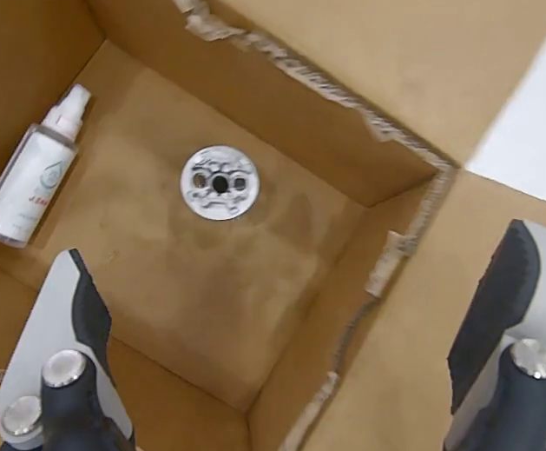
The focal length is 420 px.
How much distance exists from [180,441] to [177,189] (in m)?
0.20

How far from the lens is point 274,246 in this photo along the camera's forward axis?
1.229 ft

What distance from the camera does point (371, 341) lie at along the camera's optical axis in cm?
21.8

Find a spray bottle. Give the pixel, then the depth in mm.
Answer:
[29, 171], 335 mm

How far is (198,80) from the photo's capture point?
340 mm

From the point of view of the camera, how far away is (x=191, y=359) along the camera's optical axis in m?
0.36

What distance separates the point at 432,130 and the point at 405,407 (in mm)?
148

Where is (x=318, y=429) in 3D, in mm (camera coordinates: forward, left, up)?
(212, -22, -102)

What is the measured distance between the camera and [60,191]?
14.36 inches

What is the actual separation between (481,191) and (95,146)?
1.016ft

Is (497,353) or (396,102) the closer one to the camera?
(497,353)

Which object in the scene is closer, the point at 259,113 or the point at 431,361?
the point at 431,361

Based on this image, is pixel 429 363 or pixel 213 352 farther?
pixel 213 352

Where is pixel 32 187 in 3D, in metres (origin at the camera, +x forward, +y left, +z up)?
(0.337, 0.188, 0.028)

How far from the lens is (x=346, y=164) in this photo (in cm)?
31.9

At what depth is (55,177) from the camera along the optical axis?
347 mm

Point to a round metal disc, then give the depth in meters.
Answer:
(220,182), 0.336 meters

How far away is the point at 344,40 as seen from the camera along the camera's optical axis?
0.22m

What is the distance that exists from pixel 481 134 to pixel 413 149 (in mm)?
42
